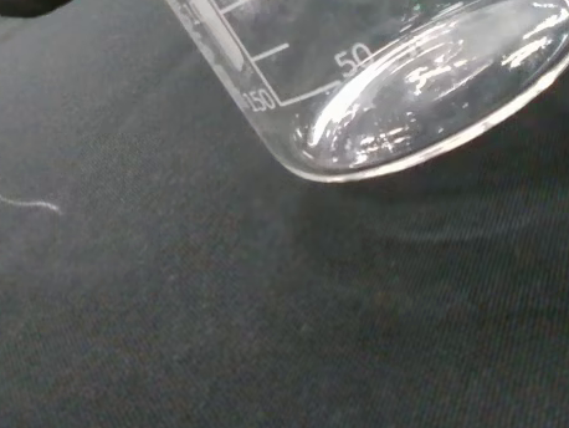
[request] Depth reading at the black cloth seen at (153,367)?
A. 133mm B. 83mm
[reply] A.
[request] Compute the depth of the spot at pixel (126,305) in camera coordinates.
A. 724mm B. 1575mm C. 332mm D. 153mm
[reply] D.
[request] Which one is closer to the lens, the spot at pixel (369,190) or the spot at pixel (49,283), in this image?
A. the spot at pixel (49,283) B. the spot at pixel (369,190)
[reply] B.
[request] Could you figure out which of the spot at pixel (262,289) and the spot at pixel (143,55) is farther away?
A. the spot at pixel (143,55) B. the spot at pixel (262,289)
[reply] A.
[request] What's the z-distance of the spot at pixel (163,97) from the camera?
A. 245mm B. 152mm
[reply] A.
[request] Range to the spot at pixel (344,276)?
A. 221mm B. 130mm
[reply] B.
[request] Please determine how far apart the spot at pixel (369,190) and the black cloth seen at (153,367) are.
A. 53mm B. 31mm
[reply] A.
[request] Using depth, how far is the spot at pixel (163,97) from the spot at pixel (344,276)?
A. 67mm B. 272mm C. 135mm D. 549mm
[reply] C.
